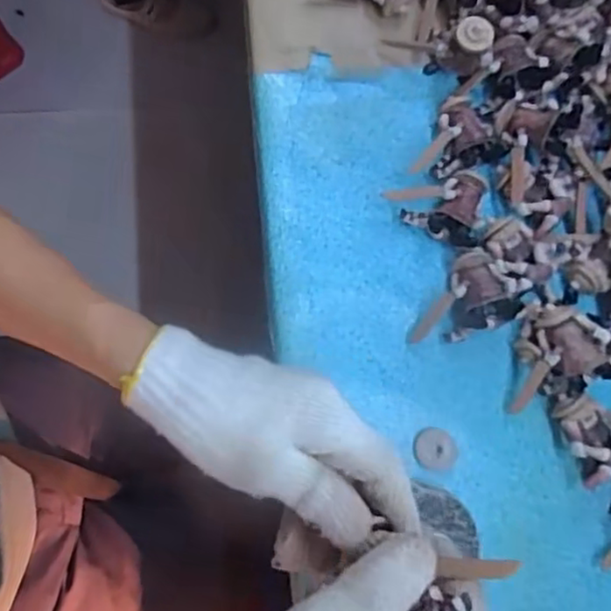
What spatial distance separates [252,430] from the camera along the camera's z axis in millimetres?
319

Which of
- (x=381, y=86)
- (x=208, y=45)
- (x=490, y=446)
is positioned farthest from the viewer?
(x=208, y=45)

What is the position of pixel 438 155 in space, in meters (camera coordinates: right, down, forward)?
(0.101, -0.117, 0.504)

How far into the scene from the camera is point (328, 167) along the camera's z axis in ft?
1.648

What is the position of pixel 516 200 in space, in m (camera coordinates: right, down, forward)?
(0.156, -0.080, 0.498)

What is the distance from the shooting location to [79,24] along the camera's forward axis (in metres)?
1.259

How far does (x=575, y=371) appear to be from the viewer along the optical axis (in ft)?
1.476

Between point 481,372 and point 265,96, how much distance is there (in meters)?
0.272

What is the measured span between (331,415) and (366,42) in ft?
1.120

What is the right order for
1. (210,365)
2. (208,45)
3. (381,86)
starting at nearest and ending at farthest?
(210,365) → (381,86) → (208,45)

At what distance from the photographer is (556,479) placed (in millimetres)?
475

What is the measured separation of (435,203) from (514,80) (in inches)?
4.71

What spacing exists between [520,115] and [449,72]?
0.229ft

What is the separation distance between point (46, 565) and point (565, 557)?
15.95 inches

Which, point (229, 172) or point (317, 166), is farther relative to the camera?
point (229, 172)

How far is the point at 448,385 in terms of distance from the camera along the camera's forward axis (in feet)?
1.584

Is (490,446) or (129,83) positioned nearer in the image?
(490,446)

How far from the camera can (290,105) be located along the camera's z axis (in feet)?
1.665

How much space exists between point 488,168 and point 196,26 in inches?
37.14

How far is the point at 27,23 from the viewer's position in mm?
1254

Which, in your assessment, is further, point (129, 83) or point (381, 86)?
point (129, 83)

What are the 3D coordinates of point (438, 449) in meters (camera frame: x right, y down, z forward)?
(0.091, 0.101, 0.467)

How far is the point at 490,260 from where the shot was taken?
48.3cm
